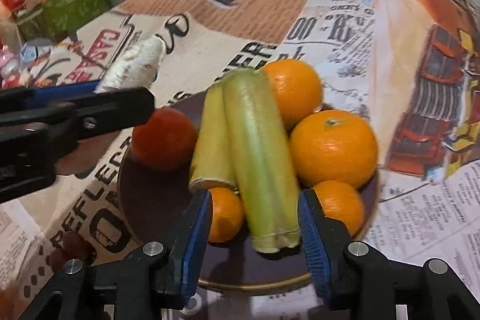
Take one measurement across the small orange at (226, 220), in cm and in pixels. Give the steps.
Real span ≈ 3.2 cm
Edge pixels: (226, 242), (227, 188)
Span in pixels = √((227 − 226)² + (242 − 188)²) = 54 px
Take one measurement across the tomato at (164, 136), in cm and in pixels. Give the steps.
Real span ≈ 4.7 cm
Edge pixels: (155, 170), (172, 108)
Span in pixels = √((172 − 155)² + (170 − 108)²) = 64 px
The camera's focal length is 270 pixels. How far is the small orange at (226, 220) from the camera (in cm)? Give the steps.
Depth = focal length × real span / span in pixels = 270 × 3.2 / 54 = 16.0 cm
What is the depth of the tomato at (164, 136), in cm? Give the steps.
Depth = focal length × real span / span in pixels = 270 × 4.7 / 64 = 19.8 cm
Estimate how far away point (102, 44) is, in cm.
36.4
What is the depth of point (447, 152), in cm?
19.2
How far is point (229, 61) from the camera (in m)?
0.325
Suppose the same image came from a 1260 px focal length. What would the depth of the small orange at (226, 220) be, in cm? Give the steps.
Depth = focal length × real span / span in pixels = 1260 × 3.2 / 54 = 74.7 cm
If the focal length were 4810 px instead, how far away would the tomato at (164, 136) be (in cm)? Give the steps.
Depth = focal length × real span / span in pixels = 4810 × 4.7 / 64 = 353.2 cm
